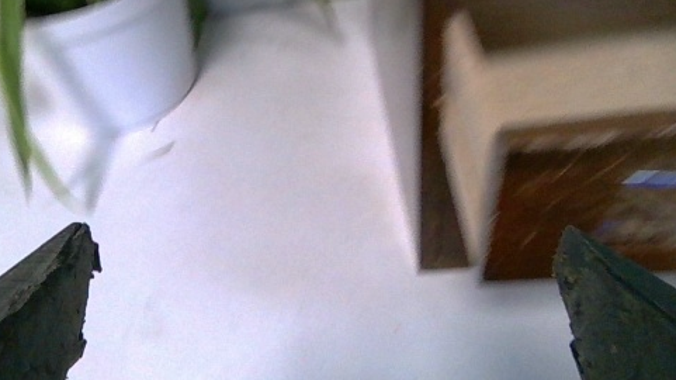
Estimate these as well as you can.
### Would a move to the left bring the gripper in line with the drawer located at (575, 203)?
No.

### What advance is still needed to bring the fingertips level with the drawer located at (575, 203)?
About 77 millimeters.

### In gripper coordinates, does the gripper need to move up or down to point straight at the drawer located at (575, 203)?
Down.

